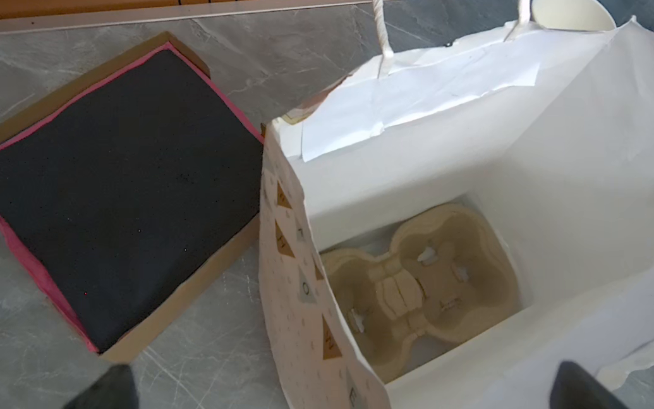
The Euclidean distance from the pulp cup carrier at x=417, y=286 to the black napkin at x=123, y=194 measures 26.1 centimeters.
From the camera's viewpoint, the closer of the black napkin at x=123, y=194 and point x=637, y=128 is point x=637, y=128.
The range from the camera to the open paper bag at x=609, y=167 is 26.0 centimeters.
